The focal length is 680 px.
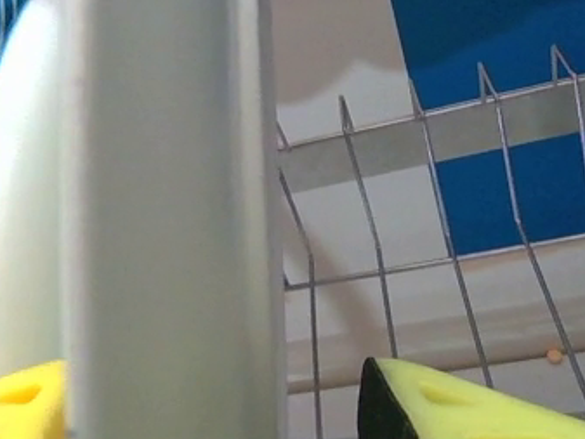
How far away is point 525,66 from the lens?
40.9cm

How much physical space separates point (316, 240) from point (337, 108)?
4.90 inches

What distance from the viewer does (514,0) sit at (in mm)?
379

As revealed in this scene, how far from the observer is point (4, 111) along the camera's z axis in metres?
0.110

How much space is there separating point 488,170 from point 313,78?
14.1 cm

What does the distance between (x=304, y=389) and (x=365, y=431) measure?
22.16 inches

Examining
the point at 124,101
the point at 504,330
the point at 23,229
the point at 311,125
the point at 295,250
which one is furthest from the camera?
the point at 504,330

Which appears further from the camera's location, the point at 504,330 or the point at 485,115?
the point at 504,330

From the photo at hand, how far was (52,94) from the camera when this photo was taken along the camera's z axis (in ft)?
0.376

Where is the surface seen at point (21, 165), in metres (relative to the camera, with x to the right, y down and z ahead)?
(-0.044, -0.009, 0.107)

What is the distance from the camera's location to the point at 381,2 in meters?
0.376

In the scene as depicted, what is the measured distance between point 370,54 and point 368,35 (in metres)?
0.013

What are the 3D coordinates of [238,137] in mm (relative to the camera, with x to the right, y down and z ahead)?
(-6, -9, 75)

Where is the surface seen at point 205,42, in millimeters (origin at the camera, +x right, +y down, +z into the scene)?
(-9, -19, 70)

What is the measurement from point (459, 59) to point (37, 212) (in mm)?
341

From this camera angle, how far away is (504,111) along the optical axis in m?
0.303

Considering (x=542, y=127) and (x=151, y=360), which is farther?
(x=542, y=127)

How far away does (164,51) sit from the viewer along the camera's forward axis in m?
0.063

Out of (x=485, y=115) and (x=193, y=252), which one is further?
(x=485, y=115)

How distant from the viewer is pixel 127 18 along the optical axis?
5.8cm

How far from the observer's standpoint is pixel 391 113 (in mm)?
432

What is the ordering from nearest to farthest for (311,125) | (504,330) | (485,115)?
(485,115) → (311,125) → (504,330)
